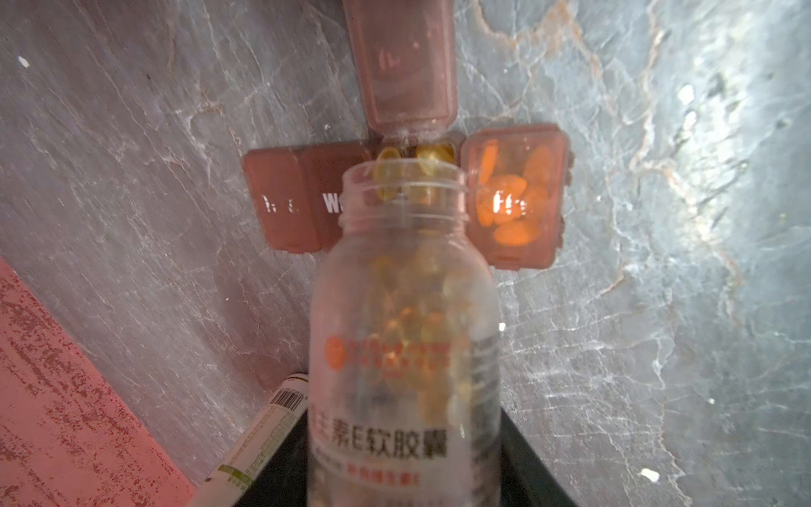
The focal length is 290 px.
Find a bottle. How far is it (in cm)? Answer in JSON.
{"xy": [429, 381], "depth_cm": 5.6}
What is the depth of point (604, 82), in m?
0.083
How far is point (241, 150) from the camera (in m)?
0.139
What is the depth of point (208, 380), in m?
0.273
